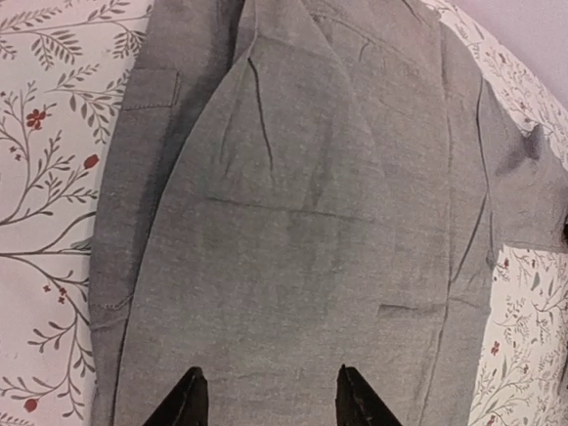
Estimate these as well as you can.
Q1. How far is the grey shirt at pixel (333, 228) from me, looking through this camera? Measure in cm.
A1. approx. 22.4 centimetres

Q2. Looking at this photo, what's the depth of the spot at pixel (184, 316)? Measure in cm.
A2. approx. 17.9 centimetres

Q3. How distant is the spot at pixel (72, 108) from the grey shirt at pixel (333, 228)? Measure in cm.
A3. approx. 18.5 centimetres

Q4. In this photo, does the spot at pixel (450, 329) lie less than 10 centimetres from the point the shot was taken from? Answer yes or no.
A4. no

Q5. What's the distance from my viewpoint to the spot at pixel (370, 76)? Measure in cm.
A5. approx. 25.7 centimetres

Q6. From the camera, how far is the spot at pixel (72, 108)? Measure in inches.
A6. approx. 6.5 inches

